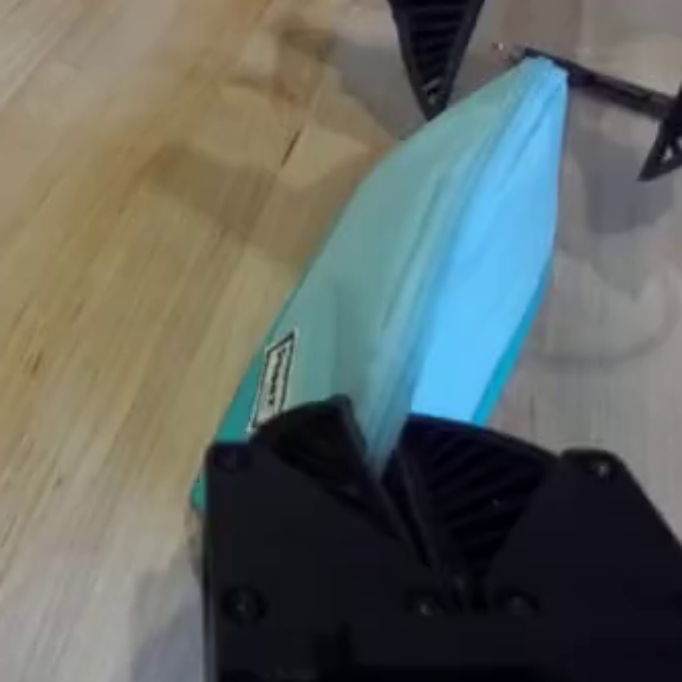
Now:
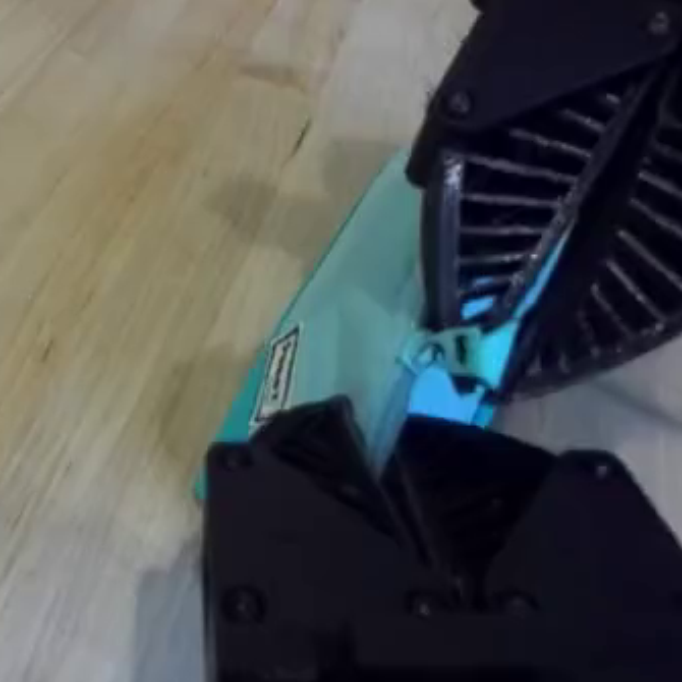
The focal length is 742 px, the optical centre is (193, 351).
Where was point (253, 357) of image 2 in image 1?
[248, 364]
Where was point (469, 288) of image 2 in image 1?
moved
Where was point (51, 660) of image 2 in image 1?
[41, 679]
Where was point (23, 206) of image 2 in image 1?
[11, 218]
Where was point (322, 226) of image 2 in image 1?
[313, 236]
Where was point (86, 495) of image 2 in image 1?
[76, 510]
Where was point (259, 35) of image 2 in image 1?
[248, 44]
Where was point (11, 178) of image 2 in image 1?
out of view
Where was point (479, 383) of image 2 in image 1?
moved
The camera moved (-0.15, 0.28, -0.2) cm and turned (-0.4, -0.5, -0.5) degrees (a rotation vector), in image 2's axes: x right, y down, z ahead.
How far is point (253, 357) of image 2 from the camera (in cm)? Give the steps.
Match in image 1: (248, 364)
Lens distortion: small
With the camera's turn undone = (248, 364) rotated by (0.4, 0.5, 0.5) degrees = (254, 359)
Disparity in y = 359 - 357 = 2 px, too small to triangulate
Estimated depth: about 29.8 cm
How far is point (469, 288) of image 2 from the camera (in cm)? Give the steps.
Match in image 1: it moved, so can't triangulate
Estimated depth: about 17.6 cm
